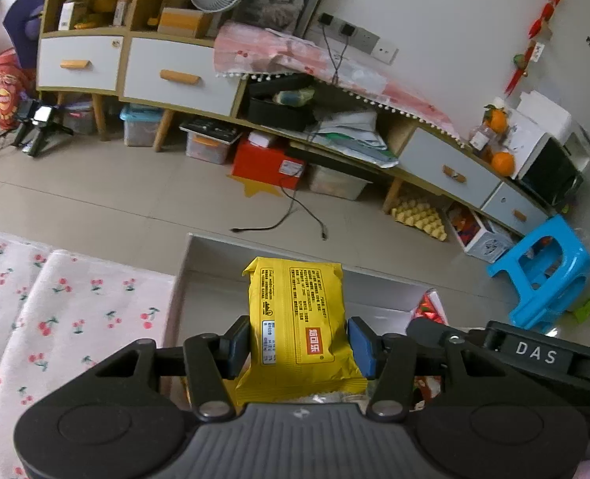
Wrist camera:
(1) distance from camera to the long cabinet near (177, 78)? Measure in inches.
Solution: Around 27.4 inches.
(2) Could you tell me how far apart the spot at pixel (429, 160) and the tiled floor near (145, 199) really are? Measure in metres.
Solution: Approximately 0.912 metres.
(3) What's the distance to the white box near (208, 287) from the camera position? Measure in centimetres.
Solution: The white box near (208, 287) sits about 23.1 centimetres away.
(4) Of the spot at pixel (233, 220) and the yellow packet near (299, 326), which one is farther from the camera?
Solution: My answer is the spot at pixel (233, 220).
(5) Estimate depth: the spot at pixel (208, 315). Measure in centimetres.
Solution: Close to 21.6 centimetres.
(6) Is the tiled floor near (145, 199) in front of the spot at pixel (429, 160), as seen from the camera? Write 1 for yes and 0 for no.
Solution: 1
